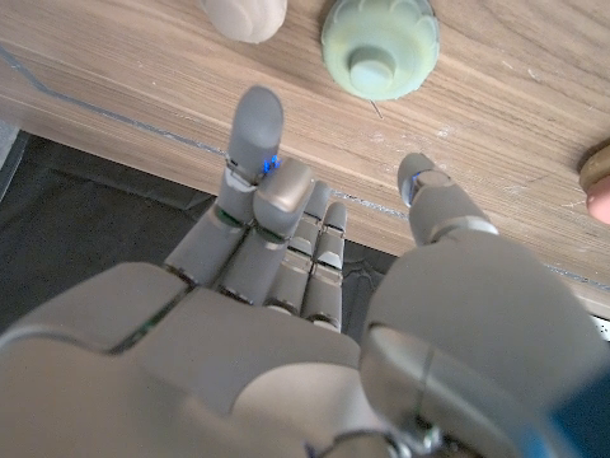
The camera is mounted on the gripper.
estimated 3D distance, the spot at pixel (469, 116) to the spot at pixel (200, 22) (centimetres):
19.4
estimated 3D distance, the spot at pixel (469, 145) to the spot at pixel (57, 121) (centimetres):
58.2
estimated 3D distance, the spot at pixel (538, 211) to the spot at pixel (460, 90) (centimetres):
19.9
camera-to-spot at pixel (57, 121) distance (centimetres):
45.8
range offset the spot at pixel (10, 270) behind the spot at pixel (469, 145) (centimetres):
31.6
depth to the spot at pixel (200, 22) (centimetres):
19.3
